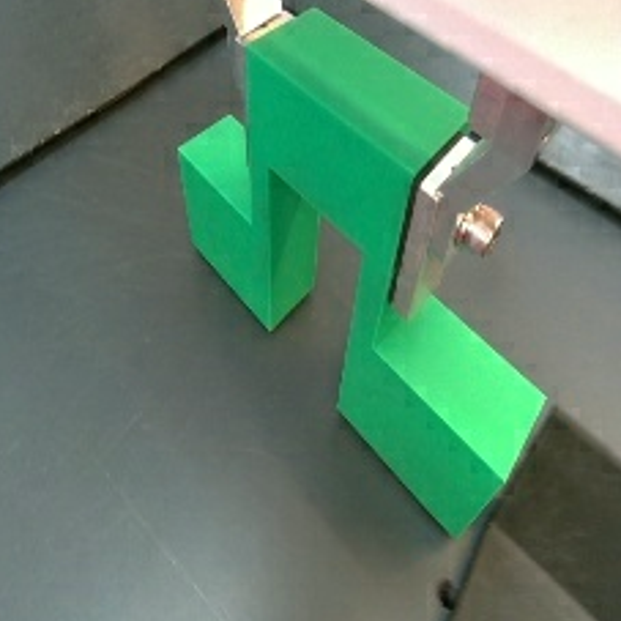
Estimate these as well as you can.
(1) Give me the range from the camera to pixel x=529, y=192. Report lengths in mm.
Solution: Approximately 262 mm.
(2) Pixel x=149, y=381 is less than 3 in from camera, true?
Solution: no
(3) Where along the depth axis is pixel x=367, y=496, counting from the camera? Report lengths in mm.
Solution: It's 171 mm away.
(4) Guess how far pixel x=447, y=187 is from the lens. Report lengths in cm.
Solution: Somewhere near 11 cm.
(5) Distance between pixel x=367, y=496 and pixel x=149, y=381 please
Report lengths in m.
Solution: 0.10 m or so.
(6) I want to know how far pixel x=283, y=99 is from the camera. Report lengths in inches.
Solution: Roughly 5 in from the viewpoint.
